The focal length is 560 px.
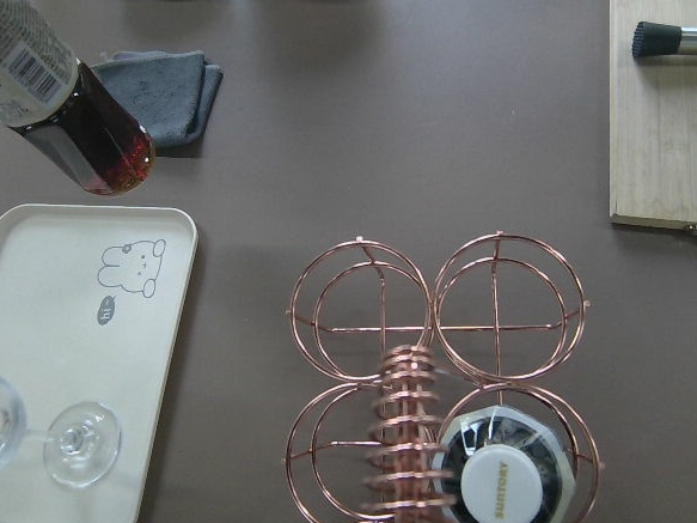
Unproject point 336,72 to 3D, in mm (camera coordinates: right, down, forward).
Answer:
(-13, -201, 592)

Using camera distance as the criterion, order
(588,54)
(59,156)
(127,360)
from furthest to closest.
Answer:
(588,54) > (127,360) > (59,156)

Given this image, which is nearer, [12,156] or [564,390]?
[564,390]

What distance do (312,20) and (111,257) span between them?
0.337 meters

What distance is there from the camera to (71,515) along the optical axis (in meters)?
0.459

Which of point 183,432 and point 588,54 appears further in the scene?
point 588,54

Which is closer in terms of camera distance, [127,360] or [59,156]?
[59,156]

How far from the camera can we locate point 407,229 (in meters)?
0.511

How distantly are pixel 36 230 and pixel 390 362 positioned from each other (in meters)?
0.421

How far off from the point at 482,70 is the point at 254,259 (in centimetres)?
29.9

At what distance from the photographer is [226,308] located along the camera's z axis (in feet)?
1.672

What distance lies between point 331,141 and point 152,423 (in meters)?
0.309

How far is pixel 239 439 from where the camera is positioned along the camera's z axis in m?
0.463

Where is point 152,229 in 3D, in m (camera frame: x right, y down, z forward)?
(-0.194, -0.032, 0.553)

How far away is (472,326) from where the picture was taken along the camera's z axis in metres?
0.468

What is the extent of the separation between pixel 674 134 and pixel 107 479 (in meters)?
0.574

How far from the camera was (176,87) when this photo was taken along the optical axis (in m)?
0.603

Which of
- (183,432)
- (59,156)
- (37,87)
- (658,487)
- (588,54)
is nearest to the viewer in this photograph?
(37,87)

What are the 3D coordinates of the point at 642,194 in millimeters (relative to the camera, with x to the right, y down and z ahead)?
(253, -58, 474)

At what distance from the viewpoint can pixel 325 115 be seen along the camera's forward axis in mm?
573

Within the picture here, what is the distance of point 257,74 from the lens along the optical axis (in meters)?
0.608

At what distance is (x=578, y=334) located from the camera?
0.445m

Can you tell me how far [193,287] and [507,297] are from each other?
0.285 metres
